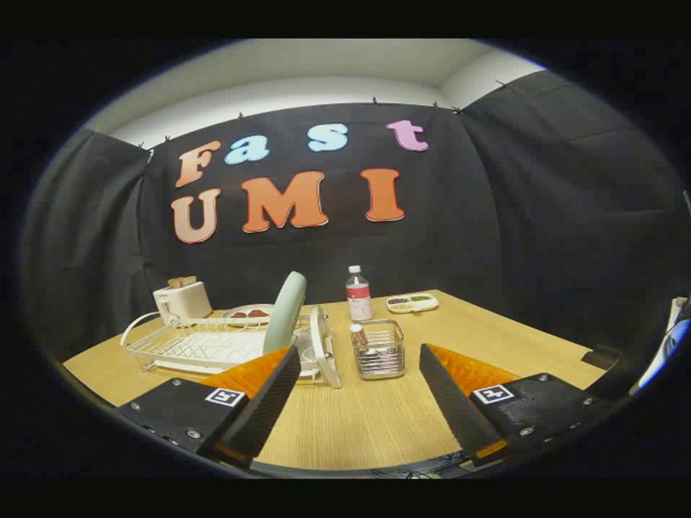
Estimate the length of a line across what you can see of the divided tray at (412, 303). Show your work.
Physical span ≈ 15.9 cm
Edges: (387, 307), (438, 299)
Span in the image = √((438 - 387)² + (307 - 299)²) = 52 px
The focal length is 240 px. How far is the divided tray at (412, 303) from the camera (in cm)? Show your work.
Distance = focal length · physical span / span in the image = 240 · 15.9 / 52 = 73.4 cm
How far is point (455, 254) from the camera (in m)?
0.896
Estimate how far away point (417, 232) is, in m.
0.895
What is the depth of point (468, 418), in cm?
6.2
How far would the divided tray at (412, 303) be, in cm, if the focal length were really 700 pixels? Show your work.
Distance = focal length · physical span / span in the image = 700 · 15.9 / 52 = 214.0 cm
